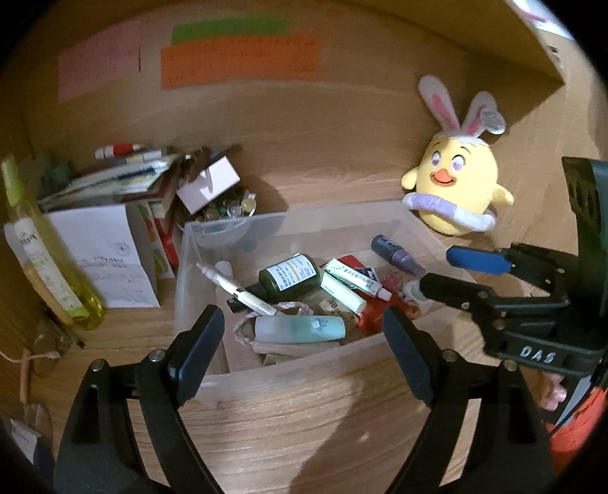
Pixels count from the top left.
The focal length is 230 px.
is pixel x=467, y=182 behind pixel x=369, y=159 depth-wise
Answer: no
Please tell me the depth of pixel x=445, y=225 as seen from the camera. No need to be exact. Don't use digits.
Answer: thirty-two centimetres
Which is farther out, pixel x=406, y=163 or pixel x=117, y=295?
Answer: pixel x=406, y=163
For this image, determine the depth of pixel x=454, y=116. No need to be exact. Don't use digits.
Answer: thirty centimetres
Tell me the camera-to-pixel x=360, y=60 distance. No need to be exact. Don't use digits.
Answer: twenty-six centimetres
